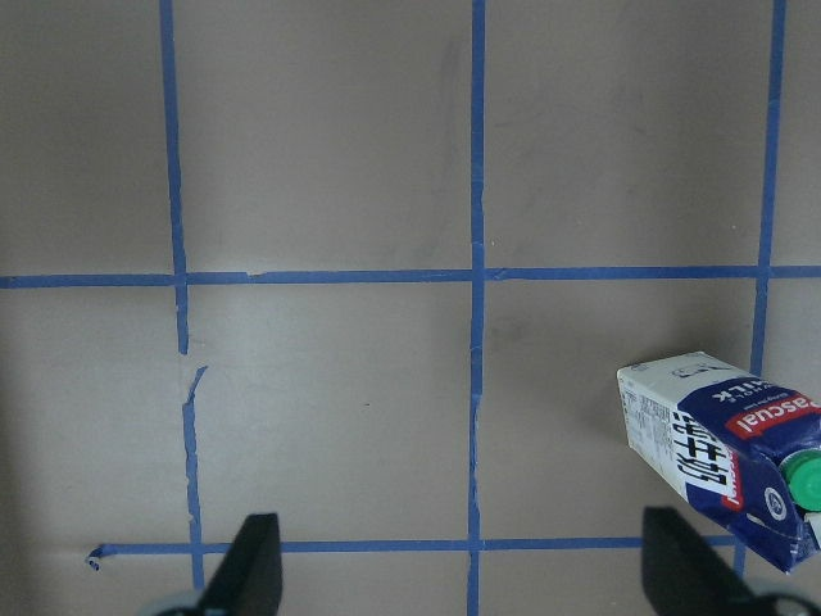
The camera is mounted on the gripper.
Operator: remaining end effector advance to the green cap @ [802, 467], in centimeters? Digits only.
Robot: 15.9
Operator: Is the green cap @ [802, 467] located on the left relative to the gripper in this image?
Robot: No.
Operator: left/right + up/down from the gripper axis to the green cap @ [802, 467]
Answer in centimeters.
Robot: 19.7 right and 4.4 down
